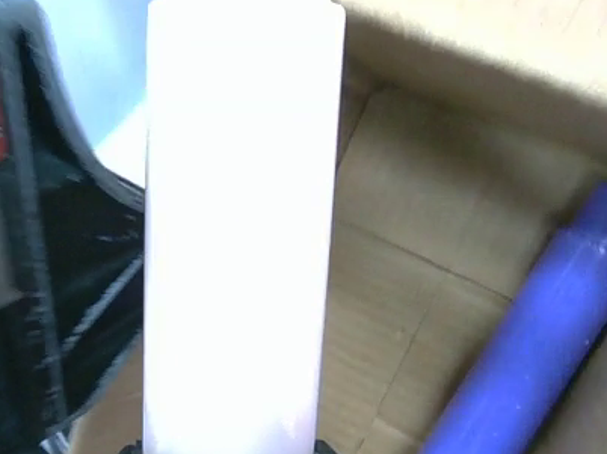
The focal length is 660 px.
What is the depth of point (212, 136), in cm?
10.0
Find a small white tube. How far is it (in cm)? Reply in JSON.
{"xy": [242, 36], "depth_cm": 9.7}
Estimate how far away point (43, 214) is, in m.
0.128
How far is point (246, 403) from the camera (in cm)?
10.8
